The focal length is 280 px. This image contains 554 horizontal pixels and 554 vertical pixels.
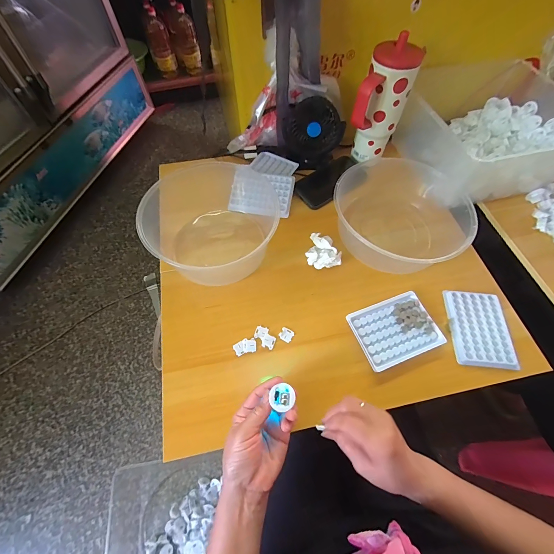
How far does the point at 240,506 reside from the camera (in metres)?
0.320

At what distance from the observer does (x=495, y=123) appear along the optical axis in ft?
2.137

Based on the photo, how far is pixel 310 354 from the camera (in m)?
0.447

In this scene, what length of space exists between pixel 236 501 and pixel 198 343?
213 millimetres

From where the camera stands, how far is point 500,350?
0.453 m

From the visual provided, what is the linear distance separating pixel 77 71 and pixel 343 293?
1692mm

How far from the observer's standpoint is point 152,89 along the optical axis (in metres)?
1.786

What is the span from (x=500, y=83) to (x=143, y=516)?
143.8 centimetres

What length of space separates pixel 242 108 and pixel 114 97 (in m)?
1.185

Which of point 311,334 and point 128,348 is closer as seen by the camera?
point 311,334

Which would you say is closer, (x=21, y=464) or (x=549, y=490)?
(x=549, y=490)

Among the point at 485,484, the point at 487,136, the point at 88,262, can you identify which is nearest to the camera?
the point at 487,136

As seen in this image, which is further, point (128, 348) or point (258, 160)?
point (128, 348)

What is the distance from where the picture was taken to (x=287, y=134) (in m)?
0.605

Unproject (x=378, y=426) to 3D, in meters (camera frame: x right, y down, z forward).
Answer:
(0.116, 0.171, 0.324)

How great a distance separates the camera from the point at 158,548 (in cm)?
74.5

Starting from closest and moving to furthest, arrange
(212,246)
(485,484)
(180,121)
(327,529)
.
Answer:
1. (327,529)
2. (212,246)
3. (485,484)
4. (180,121)

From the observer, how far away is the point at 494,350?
17.86 inches

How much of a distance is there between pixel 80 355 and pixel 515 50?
151.9 cm

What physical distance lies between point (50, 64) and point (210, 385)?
159.7cm

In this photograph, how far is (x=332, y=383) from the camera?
42.5cm

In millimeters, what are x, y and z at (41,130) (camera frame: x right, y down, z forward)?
(-897, -556, 1076)

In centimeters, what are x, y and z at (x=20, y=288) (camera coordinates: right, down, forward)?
(-103.7, 4.7, 114.6)
